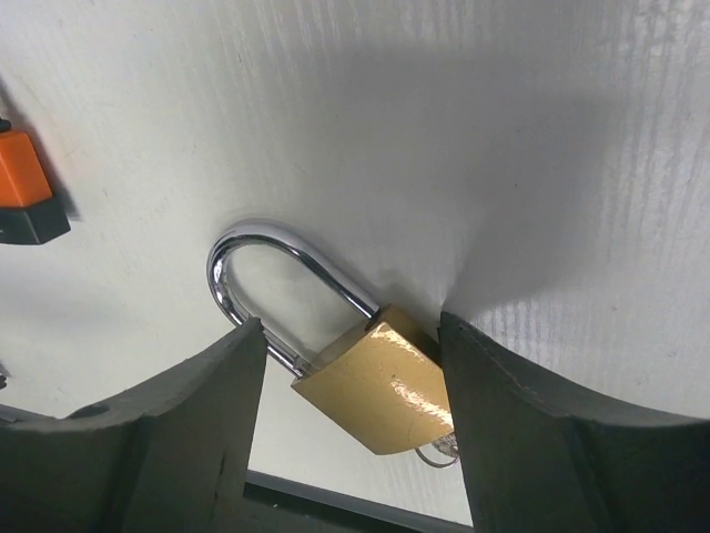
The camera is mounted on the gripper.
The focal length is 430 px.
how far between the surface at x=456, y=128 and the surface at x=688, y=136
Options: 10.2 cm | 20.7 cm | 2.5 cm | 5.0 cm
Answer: 5.0 cm
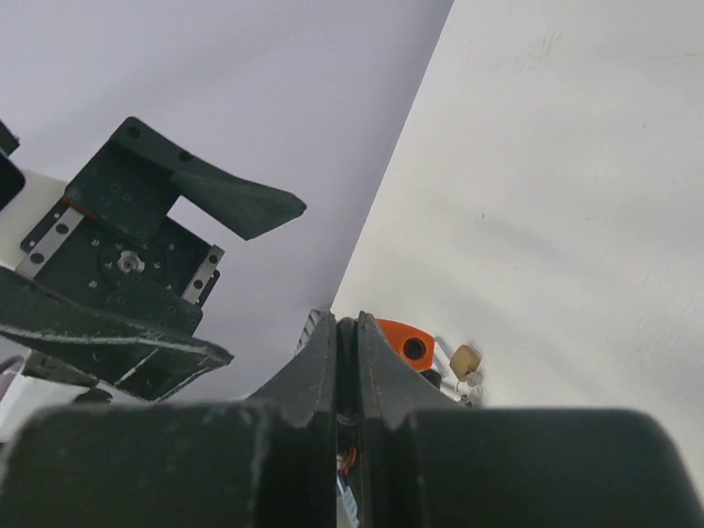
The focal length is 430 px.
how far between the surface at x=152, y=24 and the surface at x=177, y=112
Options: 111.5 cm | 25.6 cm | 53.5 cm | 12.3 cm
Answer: 12.3 cm
